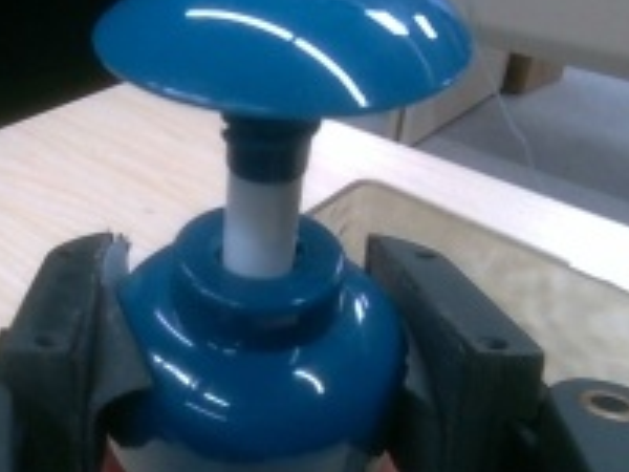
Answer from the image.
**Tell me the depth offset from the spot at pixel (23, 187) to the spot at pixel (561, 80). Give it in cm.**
about 201.2 centimeters

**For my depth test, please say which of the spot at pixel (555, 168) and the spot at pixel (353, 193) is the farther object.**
the spot at pixel (555, 168)

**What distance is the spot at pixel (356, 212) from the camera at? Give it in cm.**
about 36.2 centimeters

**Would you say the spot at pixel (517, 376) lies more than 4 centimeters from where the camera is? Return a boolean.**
true

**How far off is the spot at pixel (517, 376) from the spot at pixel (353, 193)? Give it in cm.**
about 28.7 centimeters

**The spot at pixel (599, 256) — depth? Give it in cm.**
about 46.4 centimeters

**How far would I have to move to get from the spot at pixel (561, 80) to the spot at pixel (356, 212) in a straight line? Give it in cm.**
about 231.8 centimeters

